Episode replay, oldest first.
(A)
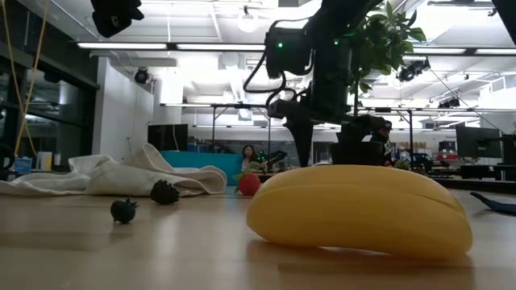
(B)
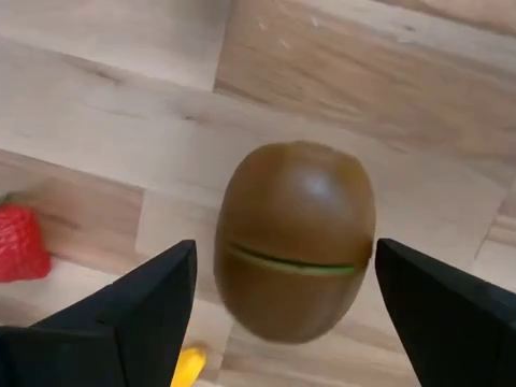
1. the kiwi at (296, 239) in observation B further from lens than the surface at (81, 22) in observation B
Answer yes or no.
no
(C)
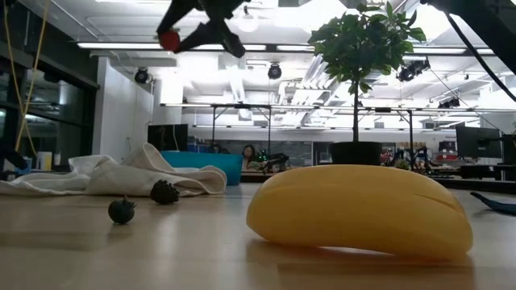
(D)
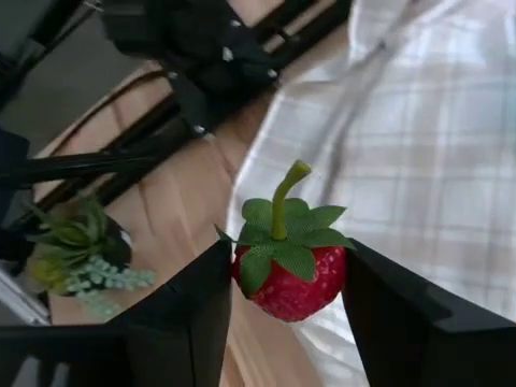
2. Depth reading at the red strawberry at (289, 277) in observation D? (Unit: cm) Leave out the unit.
8.8
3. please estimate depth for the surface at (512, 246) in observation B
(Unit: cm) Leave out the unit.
13.8
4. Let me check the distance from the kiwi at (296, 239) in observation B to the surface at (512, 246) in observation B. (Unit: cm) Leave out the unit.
10.1
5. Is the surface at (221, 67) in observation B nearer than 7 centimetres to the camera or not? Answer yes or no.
no
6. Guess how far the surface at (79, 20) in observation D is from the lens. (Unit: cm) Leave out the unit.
247.6
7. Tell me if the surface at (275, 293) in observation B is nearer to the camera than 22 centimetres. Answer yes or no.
yes
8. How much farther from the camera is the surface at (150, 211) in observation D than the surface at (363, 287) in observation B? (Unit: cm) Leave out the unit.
29.2
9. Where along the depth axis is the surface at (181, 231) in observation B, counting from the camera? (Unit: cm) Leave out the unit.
14.7
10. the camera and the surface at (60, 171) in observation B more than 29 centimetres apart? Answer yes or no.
no
